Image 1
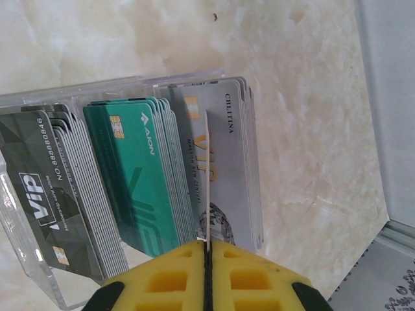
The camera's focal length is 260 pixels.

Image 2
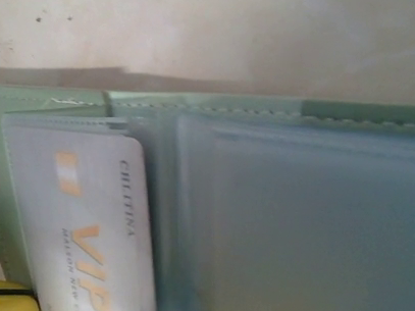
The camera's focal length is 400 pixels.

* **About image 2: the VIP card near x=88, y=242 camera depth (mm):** 102
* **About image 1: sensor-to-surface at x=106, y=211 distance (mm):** 115
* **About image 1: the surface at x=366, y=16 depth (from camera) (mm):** 290
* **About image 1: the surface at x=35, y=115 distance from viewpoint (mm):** 100
